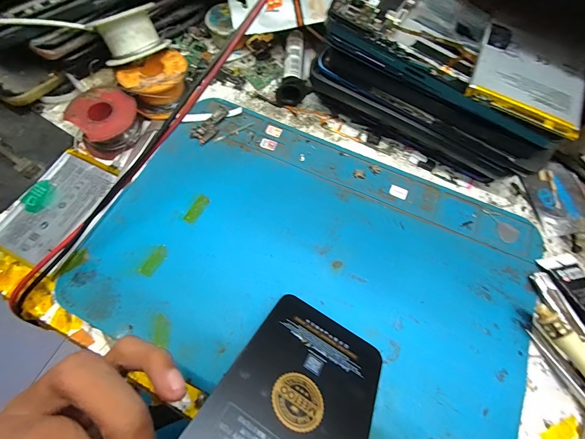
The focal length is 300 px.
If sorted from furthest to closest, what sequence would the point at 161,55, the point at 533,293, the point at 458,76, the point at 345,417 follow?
1. the point at 161,55
2. the point at 533,293
3. the point at 458,76
4. the point at 345,417

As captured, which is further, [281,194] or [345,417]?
[281,194]

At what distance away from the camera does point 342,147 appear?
0.249 m

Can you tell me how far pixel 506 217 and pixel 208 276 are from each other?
22.4 cm

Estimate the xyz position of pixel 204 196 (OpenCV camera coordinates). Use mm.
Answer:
(-67, -18, 226)

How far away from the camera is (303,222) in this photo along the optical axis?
0.721ft

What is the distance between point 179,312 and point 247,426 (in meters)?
0.093

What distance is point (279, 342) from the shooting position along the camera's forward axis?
0.161m

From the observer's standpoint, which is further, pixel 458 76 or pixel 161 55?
pixel 161 55

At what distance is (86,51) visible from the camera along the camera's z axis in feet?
0.799

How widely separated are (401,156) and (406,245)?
0.078 m

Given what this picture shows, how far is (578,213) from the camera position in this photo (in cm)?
22.3

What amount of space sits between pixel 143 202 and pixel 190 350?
0.112 m

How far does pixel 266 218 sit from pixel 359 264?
75 millimetres

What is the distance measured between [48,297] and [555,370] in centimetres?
33.0

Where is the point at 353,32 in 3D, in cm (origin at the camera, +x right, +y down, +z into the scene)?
(3.8, -11.8, 18.7)

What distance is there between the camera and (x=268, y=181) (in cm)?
23.2

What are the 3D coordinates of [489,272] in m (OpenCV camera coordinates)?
(0.139, 0.038, 0.209)

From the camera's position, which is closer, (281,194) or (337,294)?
(337,294)

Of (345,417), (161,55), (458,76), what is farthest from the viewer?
(161,55)

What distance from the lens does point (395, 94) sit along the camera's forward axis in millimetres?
211

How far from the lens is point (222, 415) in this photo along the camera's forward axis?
4.86 inches

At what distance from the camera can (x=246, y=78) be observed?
10.79 inches
